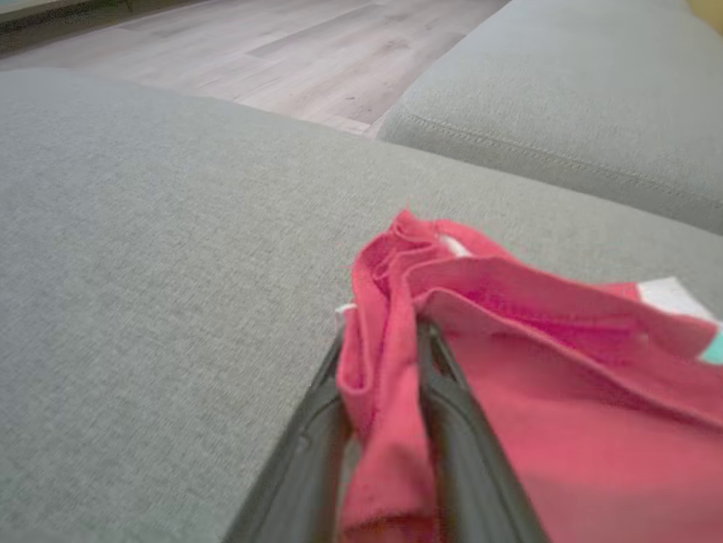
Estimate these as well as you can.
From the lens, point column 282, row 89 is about 134.0cm away.
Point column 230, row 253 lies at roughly 18.9cm from the camera.
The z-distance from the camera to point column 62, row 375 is 14.2cm.
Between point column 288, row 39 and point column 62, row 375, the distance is 192.6cm.
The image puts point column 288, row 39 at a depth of 173.5cm.
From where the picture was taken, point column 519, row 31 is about 62.6cm away.
